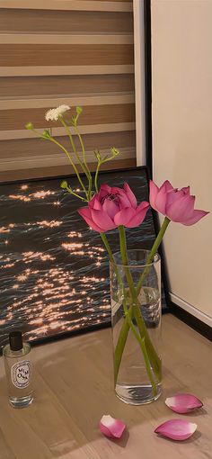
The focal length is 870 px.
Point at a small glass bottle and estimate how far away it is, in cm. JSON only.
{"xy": [18, 371], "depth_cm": 136.1}
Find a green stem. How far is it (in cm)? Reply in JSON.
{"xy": [135, 302], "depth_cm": 135.2}
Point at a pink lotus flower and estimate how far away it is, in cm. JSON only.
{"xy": [113, 209], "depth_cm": 129.3}
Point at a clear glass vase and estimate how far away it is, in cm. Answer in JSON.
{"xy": [136, 326], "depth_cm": 136.5}
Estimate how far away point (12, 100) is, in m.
1.553
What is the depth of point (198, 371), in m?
1.445
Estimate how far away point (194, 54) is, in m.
1.456
